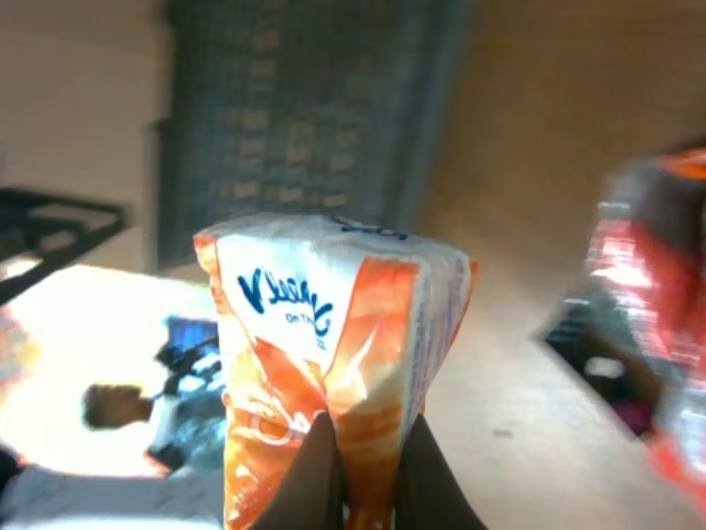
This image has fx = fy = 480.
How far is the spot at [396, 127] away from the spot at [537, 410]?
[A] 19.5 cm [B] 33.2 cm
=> B
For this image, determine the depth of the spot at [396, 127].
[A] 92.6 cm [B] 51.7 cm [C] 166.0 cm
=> B
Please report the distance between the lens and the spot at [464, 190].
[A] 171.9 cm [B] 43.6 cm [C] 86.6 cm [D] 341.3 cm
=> B
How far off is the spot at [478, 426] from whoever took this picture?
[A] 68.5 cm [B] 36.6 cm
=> B
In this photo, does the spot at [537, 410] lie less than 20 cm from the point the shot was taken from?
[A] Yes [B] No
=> B
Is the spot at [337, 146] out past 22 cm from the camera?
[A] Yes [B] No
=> A
